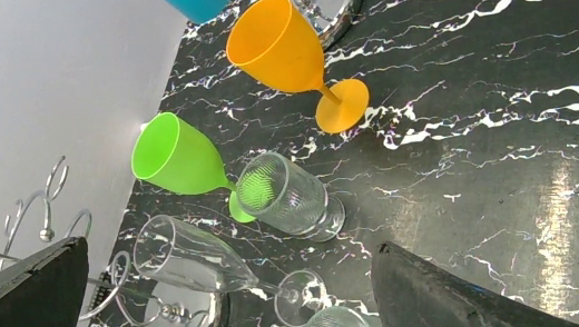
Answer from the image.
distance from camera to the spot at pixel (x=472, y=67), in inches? 20.8 inches
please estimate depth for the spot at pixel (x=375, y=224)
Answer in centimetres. 51.7 centimetres
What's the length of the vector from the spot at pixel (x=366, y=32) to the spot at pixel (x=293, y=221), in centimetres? 28.8 centimetres
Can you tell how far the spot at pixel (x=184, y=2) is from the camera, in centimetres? 53.5 centimetres
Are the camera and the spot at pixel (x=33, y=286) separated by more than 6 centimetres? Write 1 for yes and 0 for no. 1
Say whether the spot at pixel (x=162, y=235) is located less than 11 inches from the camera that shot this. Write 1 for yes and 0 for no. 0
